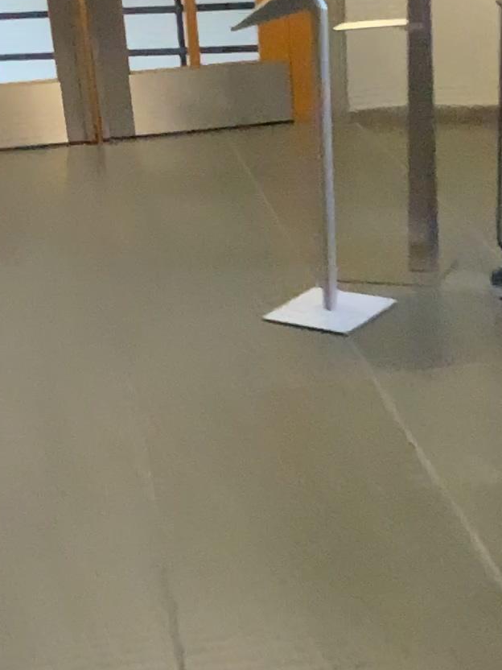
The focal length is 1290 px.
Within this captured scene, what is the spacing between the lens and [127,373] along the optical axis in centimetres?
385

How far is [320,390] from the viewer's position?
11.9 feet

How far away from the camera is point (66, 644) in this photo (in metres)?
2.55

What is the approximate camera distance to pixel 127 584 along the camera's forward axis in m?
2.74

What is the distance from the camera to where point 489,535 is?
111 inches

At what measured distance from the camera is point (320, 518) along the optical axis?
116 inches

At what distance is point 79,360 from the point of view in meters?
3.96
